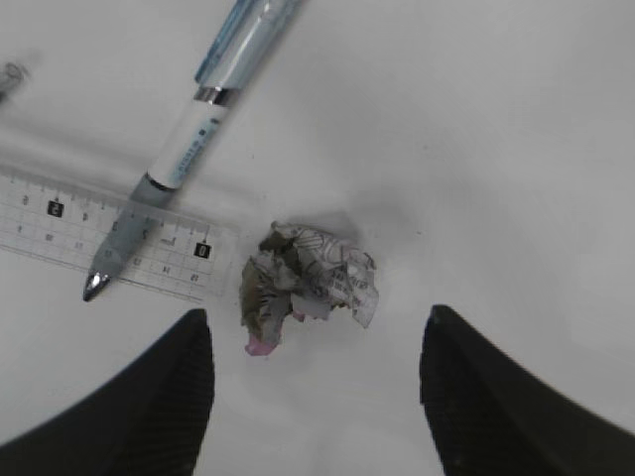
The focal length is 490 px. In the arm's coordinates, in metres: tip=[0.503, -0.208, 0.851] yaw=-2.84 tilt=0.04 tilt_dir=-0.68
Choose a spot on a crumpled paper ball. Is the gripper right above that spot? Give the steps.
Crumpled paper ball: pixel (308, 282)
Going straight down, the gripper lands at: (315, 229)
Error right in the image ≈ -0.003 m
Error up in the image ≈ -0.015 m
Image right, in the arm's axes = (cos(yaw), sin(yaw)) = (cos(-2.84), sin(-2.84)) = (-0.955, -0.297)
Image up, in the arm's axes = (-sin(yaw), cos(yaw)) = (0.297, -0.955)
Move = error right × image right + error up × image up = -0.003 × (-0.955, -0.297) + (-0.015) × (0.297, -0.955) = (-0.002, 0.015) m
New position = tip + move = (0.503, -0.208) + (-0.002, 0.015) = (0.501, -0.193) m
Distance to move = √((-0.002)² + 0.015²) = 0.015 m
Lined up (within 0.02 m)? 0.015 < 0.02, so yes
